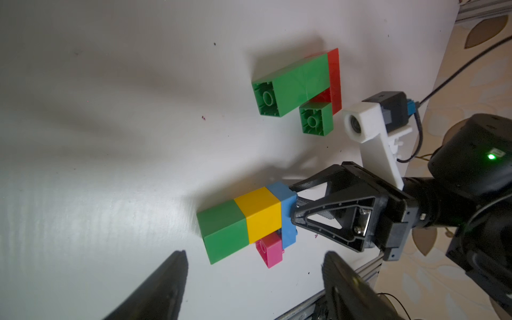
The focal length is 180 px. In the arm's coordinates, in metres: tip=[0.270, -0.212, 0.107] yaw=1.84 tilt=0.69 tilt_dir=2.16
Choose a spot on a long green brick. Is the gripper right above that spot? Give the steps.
Long green brick: at (285, 89)
Where the gripper would land: (195, 197)
Error right in the picture: about 0.075 m
Error up in the picture: about 0.087 m
Picture right, in the arm's axes = (cos(yaw), sin(yaw)) = (cos(1.84), sin(1.84)) = (-0.266, 0.964)
Picture up, in the arm's axes = (-sin(yaw), cos(yaw)) = (-0.964, -0.266)
Move = error right * picture right + error up * picture up = 0.075 * (-0.266, 0.964) + 0.087 * (-0.964, -0.266) = (-0.104, 0.049) m
Goal = tip + move = (0.270, -0.212) + (-0.104, 0.049) = (0.166, -0.163) m
Distance to move = sqrt((-0.104)^2 + 0.049^2) = 0.115 m
Lined up (within 0.02 m)? 0.115 >= 0.02, so no
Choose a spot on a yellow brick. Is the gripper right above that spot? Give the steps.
Yellow brick: at (258, 203)
Where the gripper would land: (195, 197)
Error right in the picture: about 0.054 m
Error up in the picture: about -0.014 m
Picture right, in the arm's axes = (cos(yaw), sin(yaw)) = (cos(1.84), sin(1.84)) = (-0.266, 0.964)
Picture up, in the arm's axes = (-sin(yaw), cos(yaw)) = (-0.964, -0.266)
Move = error right * picture right + error up * picture up = 0.054 * (-0.266, 0.964) + (-0.014) * (-0.964, -0.266) = (-0.001, 0.056) m
Goal = tip + move = (0.270, -0.212) + (-0.001, 0.056) = (0.269, -0.156) m
Distance to move = sqrt((-0.001)^2 + 0.056^2) = 0.056 m
Lined up (within 0.02 m)? 0.056 >= 0.02, so no
